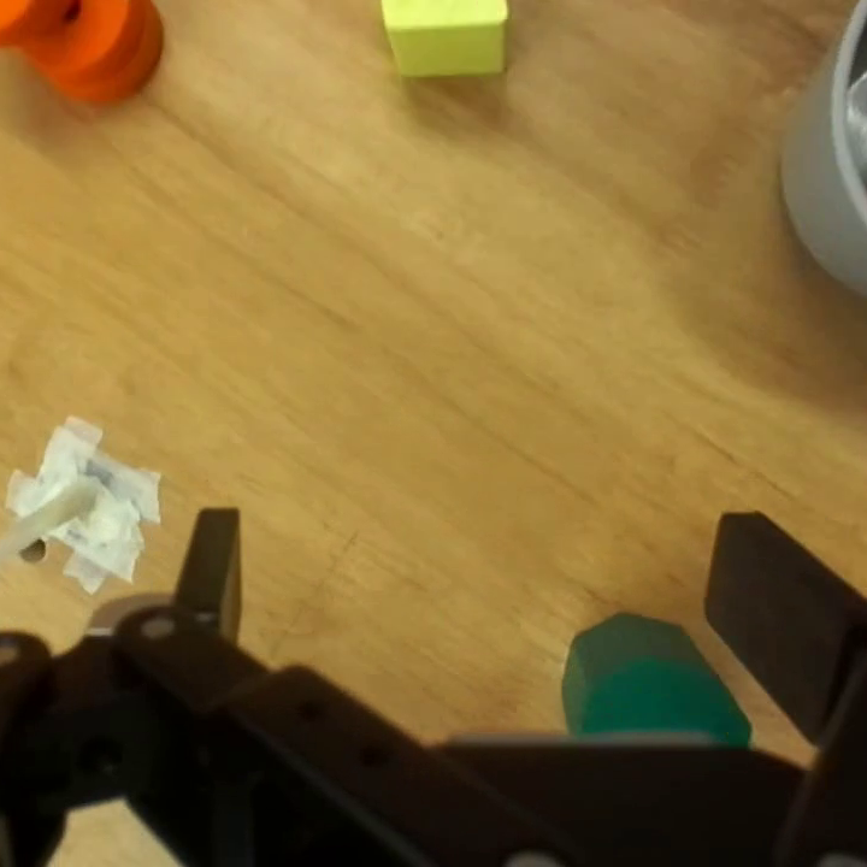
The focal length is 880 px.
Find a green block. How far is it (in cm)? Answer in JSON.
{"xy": [463, 55], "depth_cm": 22.5}
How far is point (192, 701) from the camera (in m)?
0.10
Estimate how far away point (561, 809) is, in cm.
8.5
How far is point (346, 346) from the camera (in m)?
0.25
